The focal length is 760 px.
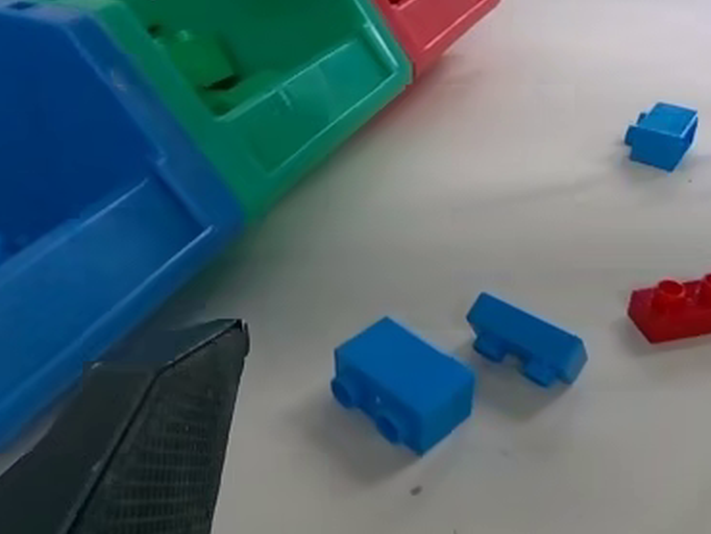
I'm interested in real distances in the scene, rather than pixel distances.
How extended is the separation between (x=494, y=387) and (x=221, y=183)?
0.091 m

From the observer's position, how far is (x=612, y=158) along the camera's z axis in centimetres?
30.2

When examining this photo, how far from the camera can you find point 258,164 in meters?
0.223

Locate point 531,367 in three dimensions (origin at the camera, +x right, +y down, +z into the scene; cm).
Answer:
(4.6, 2.7, 19.6)

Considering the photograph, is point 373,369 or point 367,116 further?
point 367,116

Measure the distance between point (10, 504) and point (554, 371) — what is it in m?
0.153

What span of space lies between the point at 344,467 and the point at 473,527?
34 mm

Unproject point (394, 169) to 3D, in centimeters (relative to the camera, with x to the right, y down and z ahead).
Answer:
(1.5, -3.7, 29.3)

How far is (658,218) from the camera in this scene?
10.43 inches

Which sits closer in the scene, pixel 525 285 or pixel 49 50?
pixel 49 50

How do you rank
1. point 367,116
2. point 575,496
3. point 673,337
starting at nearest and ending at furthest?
point 575,496
point 673,337
point 367,116

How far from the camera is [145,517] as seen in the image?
70mm

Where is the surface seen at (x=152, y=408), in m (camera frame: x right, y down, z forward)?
(-0.019, 0.013, 0.073)

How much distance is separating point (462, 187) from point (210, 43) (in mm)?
117

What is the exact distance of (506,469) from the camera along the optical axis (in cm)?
17.8

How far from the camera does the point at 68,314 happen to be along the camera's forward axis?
169 millimetres

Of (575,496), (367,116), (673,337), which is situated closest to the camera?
(575,496)

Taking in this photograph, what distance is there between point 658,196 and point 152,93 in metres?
0.182

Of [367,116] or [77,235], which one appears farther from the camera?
[367,116]

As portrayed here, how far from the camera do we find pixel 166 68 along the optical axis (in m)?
0.207

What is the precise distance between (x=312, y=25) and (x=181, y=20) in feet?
0.196

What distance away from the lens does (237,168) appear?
21.6cm

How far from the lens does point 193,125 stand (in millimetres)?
208
